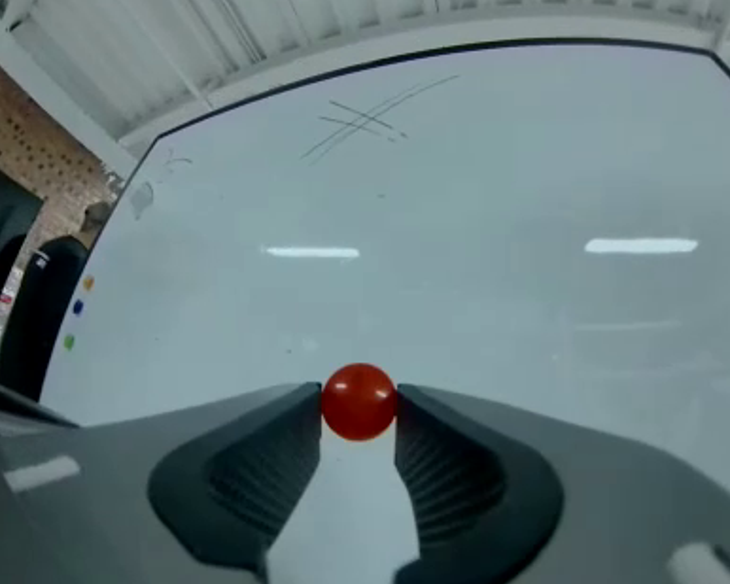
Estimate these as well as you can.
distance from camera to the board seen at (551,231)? about 21.0cm
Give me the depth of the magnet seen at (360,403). about 11.1cm
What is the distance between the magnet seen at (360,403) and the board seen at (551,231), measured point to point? about 20.6cm
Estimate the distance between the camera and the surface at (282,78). about 133.1cm
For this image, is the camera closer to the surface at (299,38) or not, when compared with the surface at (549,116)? no
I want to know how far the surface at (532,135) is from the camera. about 24.6cm
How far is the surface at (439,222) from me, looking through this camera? about 24.6cm
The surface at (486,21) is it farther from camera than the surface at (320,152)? yes
